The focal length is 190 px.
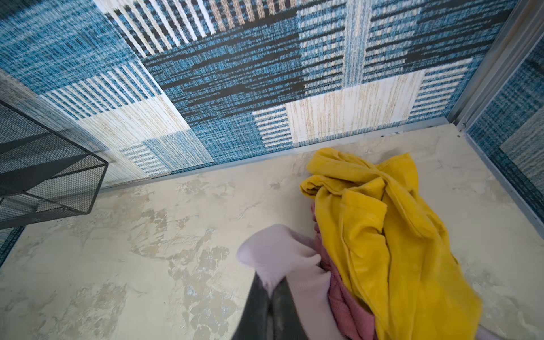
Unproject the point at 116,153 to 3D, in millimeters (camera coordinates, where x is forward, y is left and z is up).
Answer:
(466, 371, 33)

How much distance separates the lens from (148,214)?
458 mm

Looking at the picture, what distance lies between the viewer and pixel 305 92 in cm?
36.6

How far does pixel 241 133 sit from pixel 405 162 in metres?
0.32

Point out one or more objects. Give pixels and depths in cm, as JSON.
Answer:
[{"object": "rose-red cloth", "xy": [347, 306], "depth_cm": 20.6}, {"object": "mustard-yellow cloth", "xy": [397, 235], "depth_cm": 22.8}]

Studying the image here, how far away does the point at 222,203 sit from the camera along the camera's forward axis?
423mm

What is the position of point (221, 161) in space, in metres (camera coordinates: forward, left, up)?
(0.506, 0.126, 0.015)

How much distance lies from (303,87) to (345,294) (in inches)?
12.17

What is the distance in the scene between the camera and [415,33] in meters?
0.29

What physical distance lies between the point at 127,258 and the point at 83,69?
34.8 cm

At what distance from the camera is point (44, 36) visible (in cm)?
27.3

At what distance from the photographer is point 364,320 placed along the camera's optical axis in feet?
0.63

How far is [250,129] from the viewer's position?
16.98 inches

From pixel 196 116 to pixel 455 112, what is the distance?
0.54 m

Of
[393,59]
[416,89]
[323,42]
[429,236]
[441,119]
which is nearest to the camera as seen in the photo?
[429,236]

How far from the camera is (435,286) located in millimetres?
197

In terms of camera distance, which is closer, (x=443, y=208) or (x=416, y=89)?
(x=443, y=208)

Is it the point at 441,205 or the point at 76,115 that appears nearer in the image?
the point at 441,205
